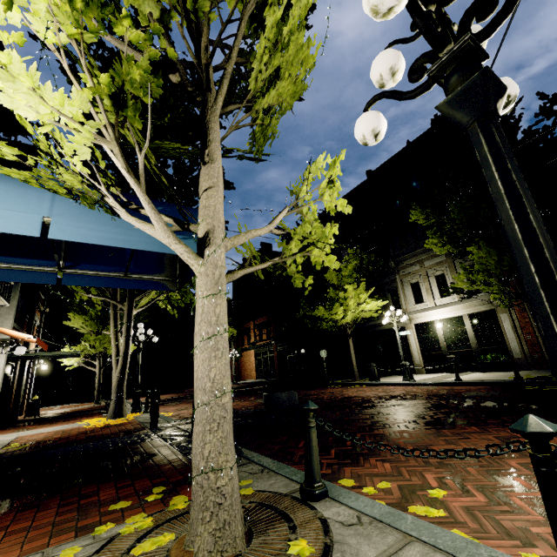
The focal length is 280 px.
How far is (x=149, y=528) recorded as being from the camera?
2.46 meters

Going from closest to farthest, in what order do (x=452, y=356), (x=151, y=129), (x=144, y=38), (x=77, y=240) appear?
(x=144, y=38), (x=77, y=240), (x=151, y=129), (x=452, y=356)

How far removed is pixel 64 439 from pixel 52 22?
9243 mm

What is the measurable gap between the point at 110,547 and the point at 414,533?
236 centimetres

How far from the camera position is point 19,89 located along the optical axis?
5.72 feet

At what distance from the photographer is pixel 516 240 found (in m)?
1.30

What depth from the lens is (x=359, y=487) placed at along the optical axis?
319 cm

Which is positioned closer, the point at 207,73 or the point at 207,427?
the point at 207,427

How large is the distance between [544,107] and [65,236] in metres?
14.4

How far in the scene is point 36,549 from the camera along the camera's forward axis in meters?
2.39

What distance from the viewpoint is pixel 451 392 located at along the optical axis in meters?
9.44

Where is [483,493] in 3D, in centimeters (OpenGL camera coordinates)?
(207, -216, -281)

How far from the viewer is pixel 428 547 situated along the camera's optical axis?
188 cm

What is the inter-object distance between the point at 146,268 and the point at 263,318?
2774 centimetres

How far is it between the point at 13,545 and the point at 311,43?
6.75 m

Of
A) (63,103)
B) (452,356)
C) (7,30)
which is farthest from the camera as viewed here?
(7,30)

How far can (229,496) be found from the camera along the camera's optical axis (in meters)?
2.14

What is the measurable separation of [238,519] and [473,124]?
120 inches

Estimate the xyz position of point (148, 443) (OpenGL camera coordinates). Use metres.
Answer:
(-2.76, -3.50, -5.91)

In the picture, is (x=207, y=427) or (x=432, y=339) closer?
(x=207, y=427)

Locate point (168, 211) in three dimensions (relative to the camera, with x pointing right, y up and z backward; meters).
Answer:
(-1.70, 1.03, -4.30)

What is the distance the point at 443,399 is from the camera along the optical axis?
841 cm

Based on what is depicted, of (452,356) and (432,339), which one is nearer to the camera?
(452,356)
